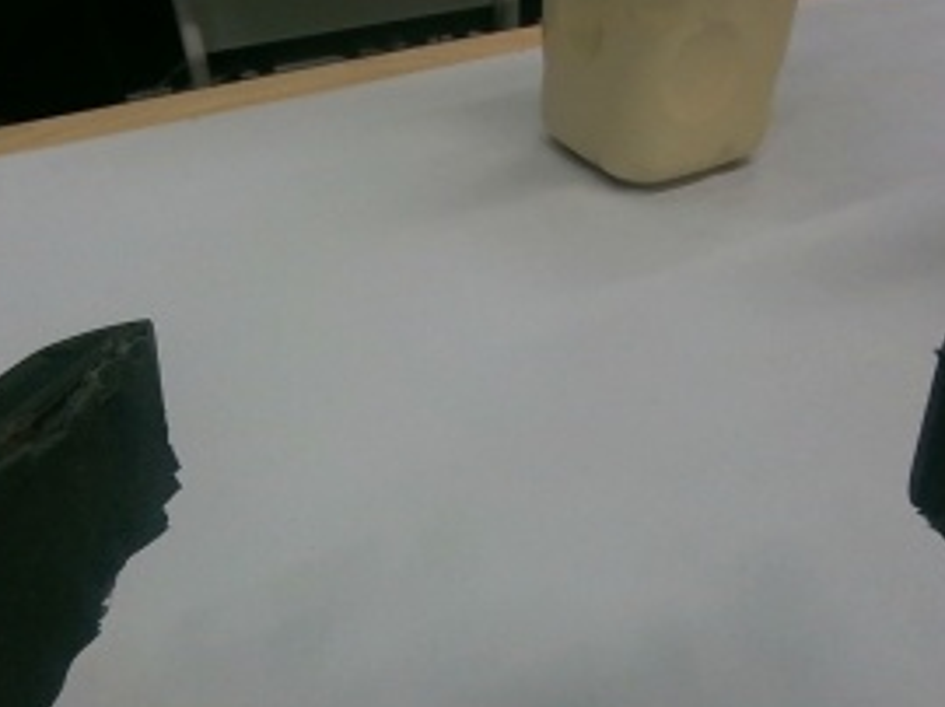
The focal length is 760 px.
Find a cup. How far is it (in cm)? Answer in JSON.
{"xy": [670, 40], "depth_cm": 28.2}
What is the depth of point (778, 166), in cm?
34.3
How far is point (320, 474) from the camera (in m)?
0.21
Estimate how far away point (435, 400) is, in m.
0.23
